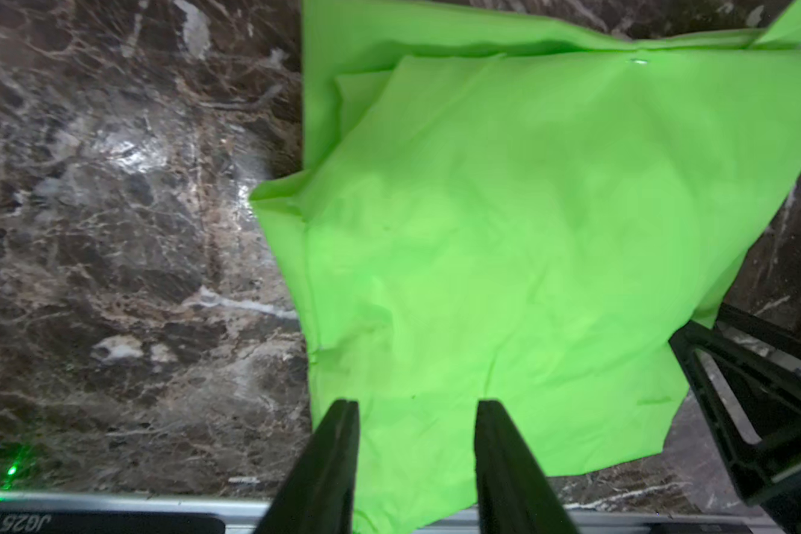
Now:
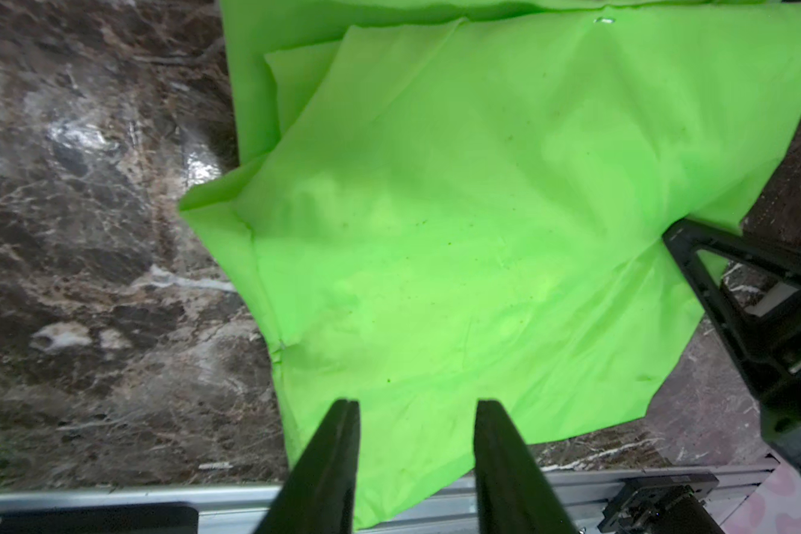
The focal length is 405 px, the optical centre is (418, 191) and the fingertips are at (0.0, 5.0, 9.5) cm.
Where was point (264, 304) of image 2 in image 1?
[308, 302]
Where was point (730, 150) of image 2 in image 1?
[759, 188]
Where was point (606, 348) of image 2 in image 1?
[624, 383]
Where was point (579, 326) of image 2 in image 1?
[598, 358]
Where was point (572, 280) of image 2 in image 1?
[593, 309]
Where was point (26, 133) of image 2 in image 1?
[105, 167]
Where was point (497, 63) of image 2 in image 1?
[533, 94]
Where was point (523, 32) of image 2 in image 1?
[559, 68]
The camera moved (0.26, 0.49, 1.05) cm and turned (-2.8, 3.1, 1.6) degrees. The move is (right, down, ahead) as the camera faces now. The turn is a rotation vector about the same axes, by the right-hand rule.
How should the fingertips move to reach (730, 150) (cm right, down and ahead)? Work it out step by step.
In image 1: (759, 188)
Lens distortion: small, but non-square pixels can throw off triangulation
Depth by eye ≈ 18.5 cm
Right of the camera = (x − centre x) × depth ÷ focal length = (730 − 418) × 18.5 ÷ 405 = 14.3 cm
Down from the camera = (y − centre y) × depth ÷ focal length = (150 − 191) × 18.5 ÷ 405 = -1.9 cm
Offset = (right, down, depth) − fingertips = (14.3, -1.9, 18.5) − (0.0, 5.0, 9.5) = (14.3, -6.9, 9.0) cm
Between the fingers? no
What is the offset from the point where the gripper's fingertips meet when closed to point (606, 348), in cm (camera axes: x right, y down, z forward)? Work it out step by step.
In image 1: (624, 383)
Lens distortion: small
Corrected for the turn = (624, 383) rotated by (2.8, -3.1, -1.6) degrees = (598, 350)
Parallax in x = 598 − 606 = -8 px, too small to triangulate
Depth by eye ≈ 23.4 cm
Right of the camera ≈ 10.9 cm
Down from the camera ≈ 8.5 cm
Offset = (right, down, depth) − fingertips = (10.9, 8.5, 23.4) − (0.0, 5.0, 9.5) = (10.9, 3.5, 13.9) cm
Between the fingers? no
